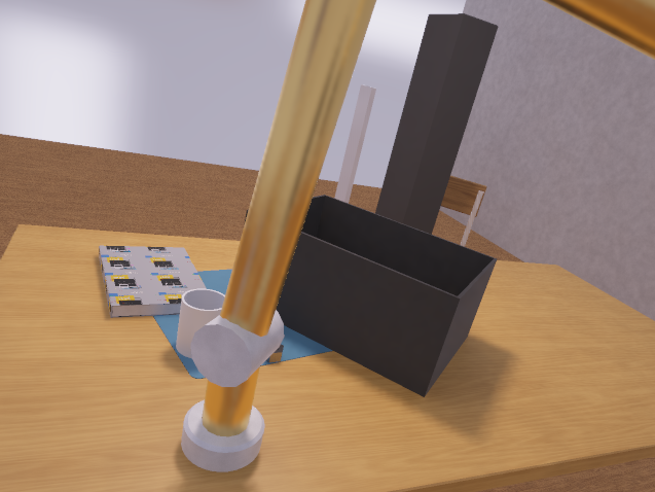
Please tell me the depth of the point at <335, 235> as seen from the camera.
1: 179.6 cm
2: 103.2 cm
3: 59.3 cm
Answer: 2
Give the depth of the point at <111, 359> relative to the camera.
1: 64.3 cm
2: 36.7 cm
Answer: 1
Need depth of the book near <146, 279> from the camera.
1: 121.7 cm
2: 82.4 cm
Answer: 2
Need to know the nearer one: the point at <203, 296> or the point at <185, 473>.
1: the point at <203, 296>
2: the point at <185, 473>
Answer: 2
Assess if the point at <560, 354> is at a larger distance from the camera than the point at <432, 320>.
1: No
2: Yes
Answer: 2
From this vantage point, how far off is the point at <230, 452>?
1: 49.6 cm
2: 73.6 cm
Answer: 1
